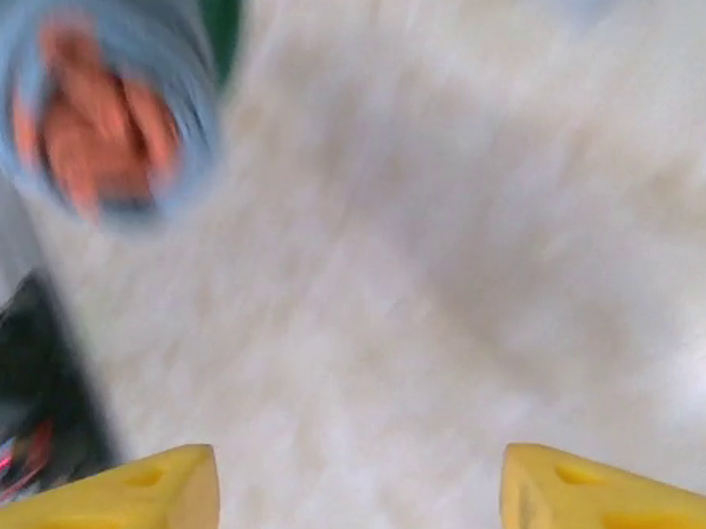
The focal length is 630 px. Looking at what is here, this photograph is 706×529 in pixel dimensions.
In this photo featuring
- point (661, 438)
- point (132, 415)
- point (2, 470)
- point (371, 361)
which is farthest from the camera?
point (2, 470)

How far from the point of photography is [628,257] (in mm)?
213

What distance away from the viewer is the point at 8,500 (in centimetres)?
39.8

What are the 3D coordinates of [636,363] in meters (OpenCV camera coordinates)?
(0.091, 0.032, 0.204)

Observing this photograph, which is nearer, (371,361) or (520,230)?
(520,230)

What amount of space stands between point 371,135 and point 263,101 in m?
0.09

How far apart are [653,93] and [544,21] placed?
0.06 m

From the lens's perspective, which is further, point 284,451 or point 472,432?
point 284,451

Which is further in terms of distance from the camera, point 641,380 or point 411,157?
point 411,157

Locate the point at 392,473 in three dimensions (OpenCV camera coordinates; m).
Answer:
(0.015, 0.082, 0.251)

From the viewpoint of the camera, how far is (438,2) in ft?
0.98

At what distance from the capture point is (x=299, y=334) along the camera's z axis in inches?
11.84

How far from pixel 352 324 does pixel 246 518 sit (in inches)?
4.04

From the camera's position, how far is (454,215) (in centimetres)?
26.2

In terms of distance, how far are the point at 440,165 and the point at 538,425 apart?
0.12 metres

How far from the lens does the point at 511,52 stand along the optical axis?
10.40 inches

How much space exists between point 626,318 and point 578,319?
0.02 m

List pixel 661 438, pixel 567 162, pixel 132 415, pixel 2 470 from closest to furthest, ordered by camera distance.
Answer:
1. pixel 661 438
2. pixel 567 162
3. pixel 132 415
4. pixel 2 470

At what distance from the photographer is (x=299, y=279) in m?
0.31

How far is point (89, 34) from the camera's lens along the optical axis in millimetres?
101

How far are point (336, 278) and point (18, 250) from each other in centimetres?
36.4

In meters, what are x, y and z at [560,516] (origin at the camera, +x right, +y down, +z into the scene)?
(0.023, 0.028, 0.071)

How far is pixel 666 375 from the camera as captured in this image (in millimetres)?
197
